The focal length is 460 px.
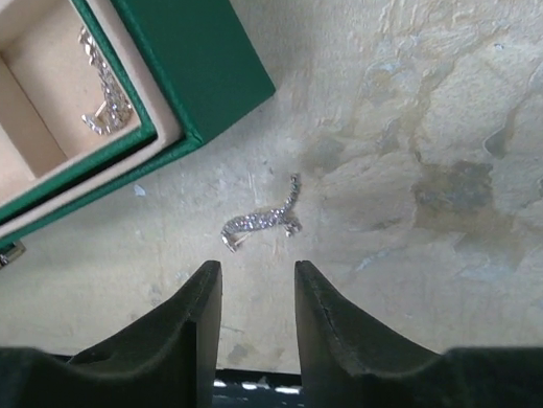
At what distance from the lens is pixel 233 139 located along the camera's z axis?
0.17 meters

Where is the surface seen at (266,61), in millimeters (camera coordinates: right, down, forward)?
(-2, -47, 153)

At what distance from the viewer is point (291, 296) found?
0.19 m

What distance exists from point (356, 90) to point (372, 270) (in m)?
0.07

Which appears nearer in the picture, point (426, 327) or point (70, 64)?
point (70, 64)

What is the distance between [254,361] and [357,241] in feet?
0.28

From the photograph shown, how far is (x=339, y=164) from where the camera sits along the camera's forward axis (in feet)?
0.52

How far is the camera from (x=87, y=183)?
0.376 feet

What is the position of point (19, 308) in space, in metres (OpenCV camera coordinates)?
(-0.144, 0.059, 0.252)

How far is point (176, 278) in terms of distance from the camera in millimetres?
206

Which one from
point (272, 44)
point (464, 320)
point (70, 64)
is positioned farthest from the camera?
point (464, 320)

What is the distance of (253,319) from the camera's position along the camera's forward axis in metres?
0.20

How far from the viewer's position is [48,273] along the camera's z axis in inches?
9.10

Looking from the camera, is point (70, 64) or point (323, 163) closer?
point (70, 64)

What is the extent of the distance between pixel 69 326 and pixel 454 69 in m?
0.23

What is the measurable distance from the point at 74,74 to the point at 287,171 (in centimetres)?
7.7

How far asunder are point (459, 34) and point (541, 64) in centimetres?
2.4

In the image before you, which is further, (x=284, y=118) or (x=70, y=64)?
(x=284, y=118)

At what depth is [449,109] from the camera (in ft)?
0.47

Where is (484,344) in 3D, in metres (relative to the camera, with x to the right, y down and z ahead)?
(0.081, 0.054, 0.172)

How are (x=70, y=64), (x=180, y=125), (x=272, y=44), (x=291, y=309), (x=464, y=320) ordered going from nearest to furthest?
(x=180, y=125) → (x=70, y=64) → (x=272, y=44) → (x=464, y=320) → (x=291, y=309)

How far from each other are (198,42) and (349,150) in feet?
0.21

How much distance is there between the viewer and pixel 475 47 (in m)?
0.13
